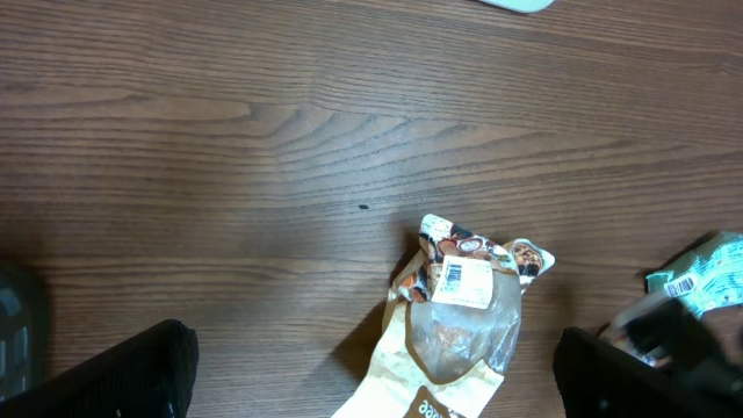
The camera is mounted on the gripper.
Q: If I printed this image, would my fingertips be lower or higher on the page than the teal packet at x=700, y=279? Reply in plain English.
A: The fingertips are lower in the image.
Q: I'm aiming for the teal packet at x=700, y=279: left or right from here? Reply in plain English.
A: Right, I think.
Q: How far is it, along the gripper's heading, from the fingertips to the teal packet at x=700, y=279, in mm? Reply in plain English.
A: Approximately 238 mm.
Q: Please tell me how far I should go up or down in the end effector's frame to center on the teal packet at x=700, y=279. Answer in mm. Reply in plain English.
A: Shift 156 mm down.
